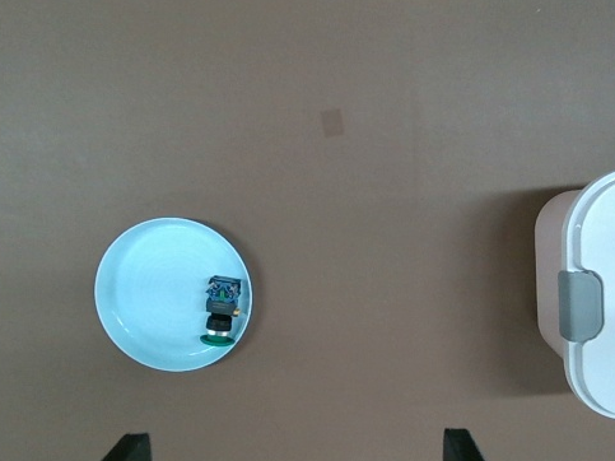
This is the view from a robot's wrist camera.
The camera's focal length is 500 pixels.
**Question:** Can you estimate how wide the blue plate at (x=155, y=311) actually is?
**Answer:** Somewhere near 18.5 cm.

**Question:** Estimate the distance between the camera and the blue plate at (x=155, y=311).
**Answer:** I'd estimate 59.2 cm.

